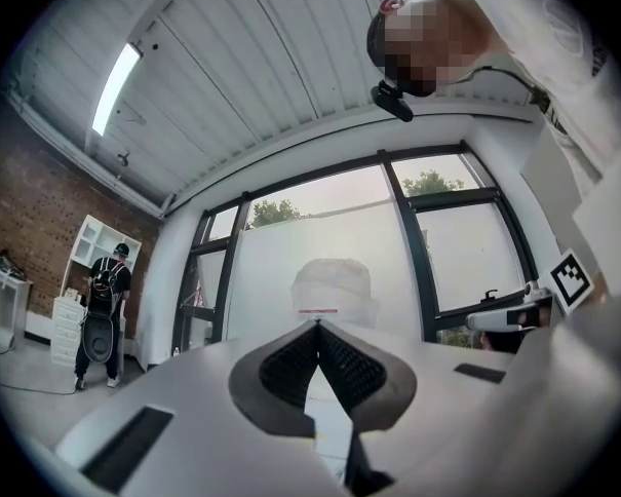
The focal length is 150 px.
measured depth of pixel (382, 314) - 89 cm
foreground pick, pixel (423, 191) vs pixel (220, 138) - pixel (423, 191)
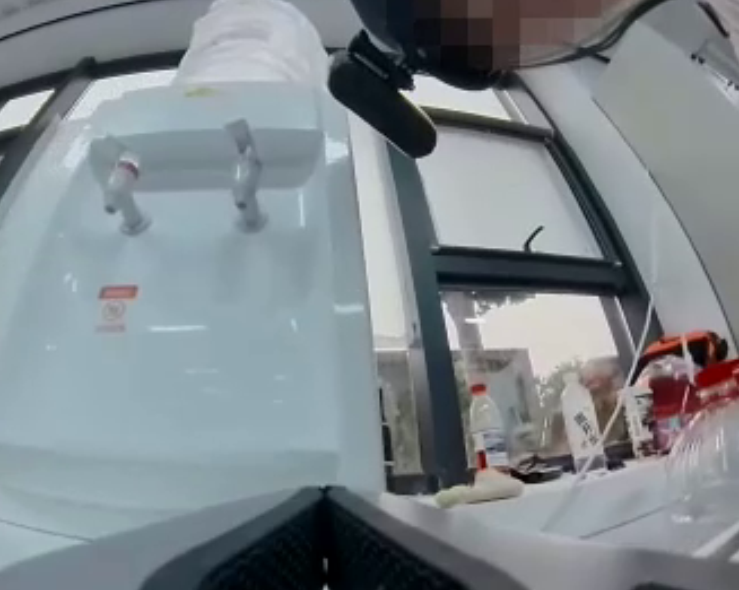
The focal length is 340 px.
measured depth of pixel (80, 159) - 26 cm
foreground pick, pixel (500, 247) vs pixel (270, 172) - pixel (270, 172)
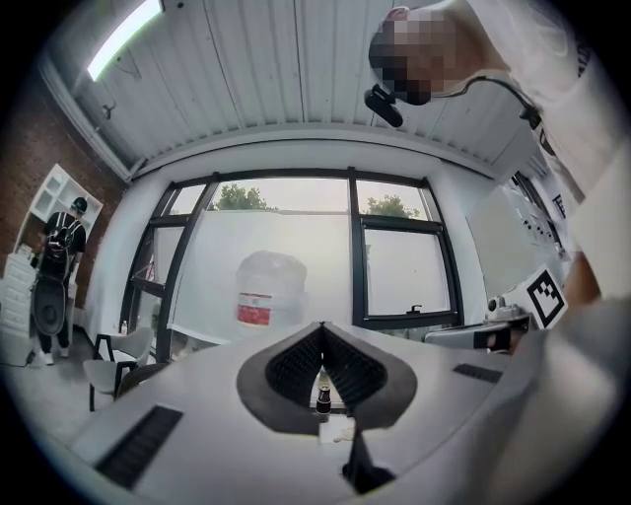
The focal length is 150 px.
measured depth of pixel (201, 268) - 118 cm
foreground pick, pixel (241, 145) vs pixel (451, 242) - pixel (451, 242)
